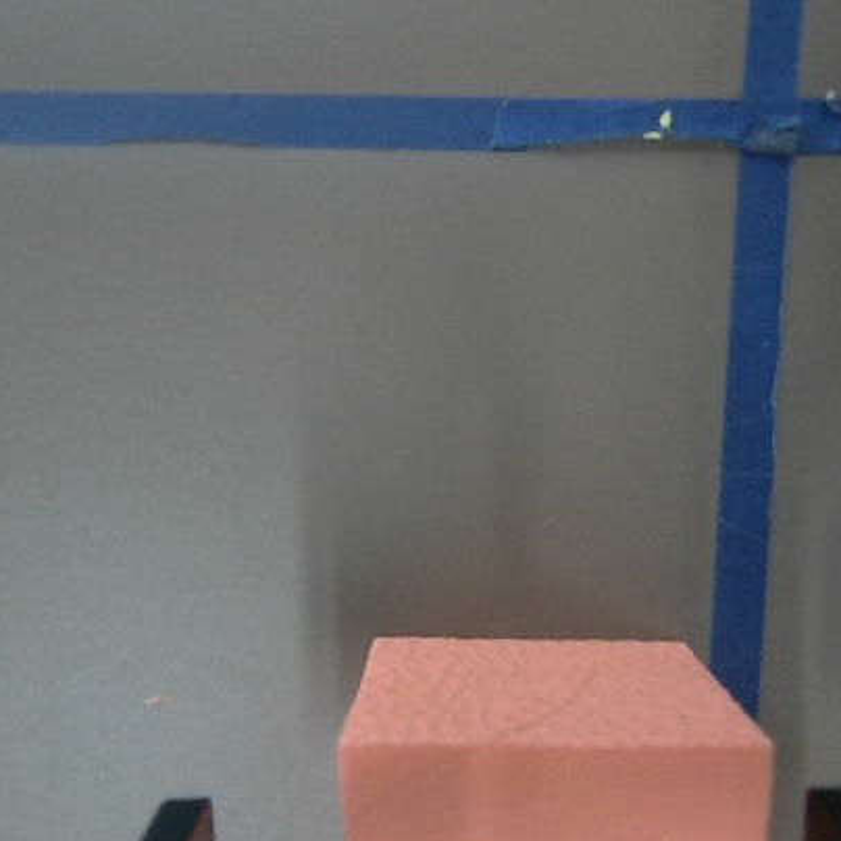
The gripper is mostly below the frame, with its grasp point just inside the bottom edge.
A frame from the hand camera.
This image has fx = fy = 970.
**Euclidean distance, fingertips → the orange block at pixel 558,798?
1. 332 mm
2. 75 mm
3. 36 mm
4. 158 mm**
3

